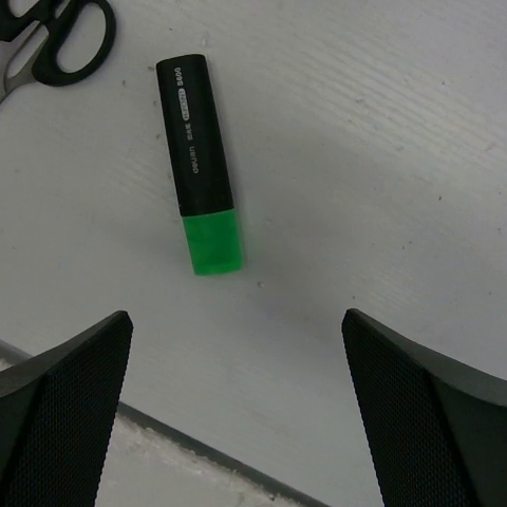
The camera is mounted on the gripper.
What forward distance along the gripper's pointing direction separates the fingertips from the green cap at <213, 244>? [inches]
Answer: 2.3 inches
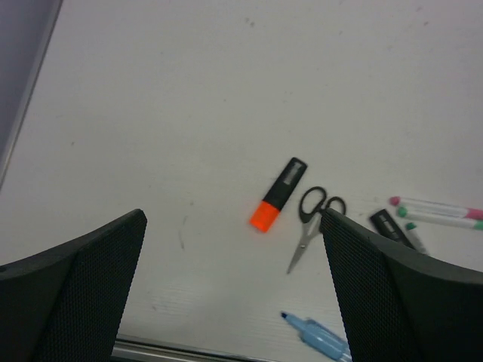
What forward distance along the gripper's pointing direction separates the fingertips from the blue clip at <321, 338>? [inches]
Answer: 0.4 inches
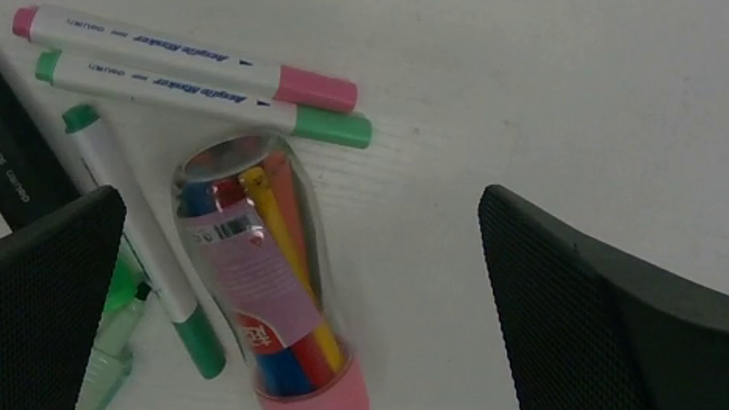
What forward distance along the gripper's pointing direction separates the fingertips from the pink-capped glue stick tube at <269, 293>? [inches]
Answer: 0.6 inches
